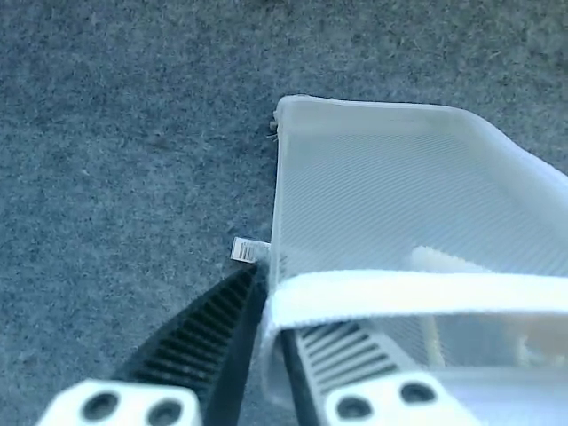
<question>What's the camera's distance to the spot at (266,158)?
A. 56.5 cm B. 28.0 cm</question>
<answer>B.</answer>
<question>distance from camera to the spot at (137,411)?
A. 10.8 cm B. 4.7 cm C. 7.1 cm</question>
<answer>C.</answer>
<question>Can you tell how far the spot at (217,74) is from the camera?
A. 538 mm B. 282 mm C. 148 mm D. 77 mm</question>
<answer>B.</answer>
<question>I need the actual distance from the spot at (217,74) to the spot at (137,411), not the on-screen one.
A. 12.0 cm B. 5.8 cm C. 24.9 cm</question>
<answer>C.</answer>
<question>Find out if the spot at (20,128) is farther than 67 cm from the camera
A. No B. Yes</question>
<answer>A.</answer>
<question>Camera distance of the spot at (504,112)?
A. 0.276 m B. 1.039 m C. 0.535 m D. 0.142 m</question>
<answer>A.</answer>
